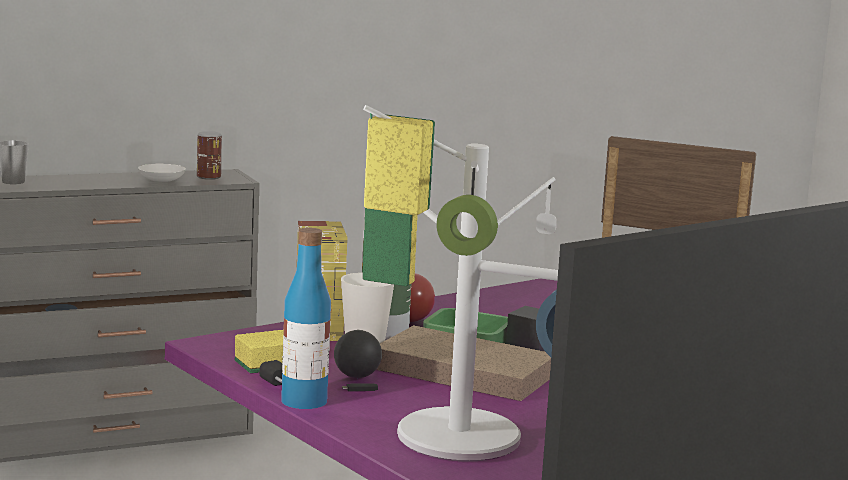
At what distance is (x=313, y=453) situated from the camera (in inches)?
151.35

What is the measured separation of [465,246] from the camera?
1511 mm

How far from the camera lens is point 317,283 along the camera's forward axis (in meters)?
1.794

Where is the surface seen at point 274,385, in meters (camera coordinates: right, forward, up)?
(-0.202, 1.896, -0.196)

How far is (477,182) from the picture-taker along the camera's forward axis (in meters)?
1.659

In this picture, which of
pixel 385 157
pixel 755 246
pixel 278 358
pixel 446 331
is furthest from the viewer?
pixel 446 331

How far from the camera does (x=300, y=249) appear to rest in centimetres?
179.0

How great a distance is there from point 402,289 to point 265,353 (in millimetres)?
260

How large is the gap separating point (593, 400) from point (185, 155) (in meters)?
3.070

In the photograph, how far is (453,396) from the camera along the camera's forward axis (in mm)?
1728

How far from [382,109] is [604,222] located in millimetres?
882

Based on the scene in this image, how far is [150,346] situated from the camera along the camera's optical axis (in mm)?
3693

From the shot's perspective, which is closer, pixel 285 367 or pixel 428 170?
pixel 428 170

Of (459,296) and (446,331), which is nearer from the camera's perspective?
(459,296)

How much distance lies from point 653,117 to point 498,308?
2829 millimetres

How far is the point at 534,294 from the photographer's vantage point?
2.409 meters

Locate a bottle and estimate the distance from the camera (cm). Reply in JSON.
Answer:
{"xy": [306, 328], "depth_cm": 179.3}

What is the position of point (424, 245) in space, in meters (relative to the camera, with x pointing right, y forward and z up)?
(0.002, 4.740, -0.019)
